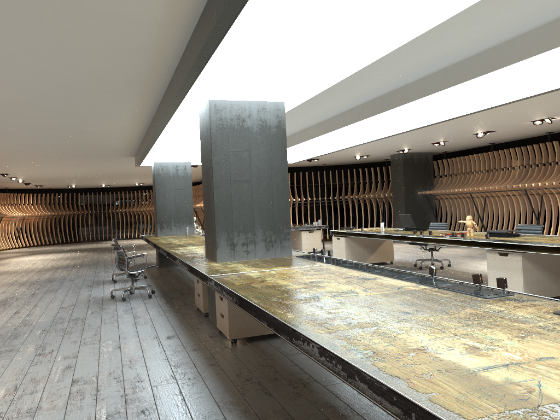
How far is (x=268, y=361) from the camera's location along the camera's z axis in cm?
417

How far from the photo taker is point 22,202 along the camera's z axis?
22.4 m

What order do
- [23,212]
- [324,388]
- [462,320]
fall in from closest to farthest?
[462,320]
[324,388]
[23,212]

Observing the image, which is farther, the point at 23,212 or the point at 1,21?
the point at 23,212

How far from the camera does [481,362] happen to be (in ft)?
5.58

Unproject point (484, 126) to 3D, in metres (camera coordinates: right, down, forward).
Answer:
(4.27, -1.57, 10.12)

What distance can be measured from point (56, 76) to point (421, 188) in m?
12.0

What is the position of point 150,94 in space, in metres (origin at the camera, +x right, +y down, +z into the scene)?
(-1.59, -1.32, 5.94)

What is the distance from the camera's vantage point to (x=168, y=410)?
3.24 metres

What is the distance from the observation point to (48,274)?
11.3 m

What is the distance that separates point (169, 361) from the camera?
4.31 metres

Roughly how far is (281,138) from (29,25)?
2.78 m

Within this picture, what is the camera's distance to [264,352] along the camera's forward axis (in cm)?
443

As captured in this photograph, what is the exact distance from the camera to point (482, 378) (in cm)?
155

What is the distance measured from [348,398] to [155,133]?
5.30m

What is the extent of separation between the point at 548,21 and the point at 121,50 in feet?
12.0

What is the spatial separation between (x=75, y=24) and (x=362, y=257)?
7.45 metres

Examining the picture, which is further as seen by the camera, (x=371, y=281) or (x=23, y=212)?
(x=23, y=212)

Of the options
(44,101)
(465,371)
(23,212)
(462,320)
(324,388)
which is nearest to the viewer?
(465,371)

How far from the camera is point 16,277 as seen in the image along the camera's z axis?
11.1 metres

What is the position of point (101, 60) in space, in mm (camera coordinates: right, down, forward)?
(-1676, -1325, 4550)

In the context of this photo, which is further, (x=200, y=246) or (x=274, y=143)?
(x=200, y=246)

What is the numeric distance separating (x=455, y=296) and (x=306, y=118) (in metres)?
5.64
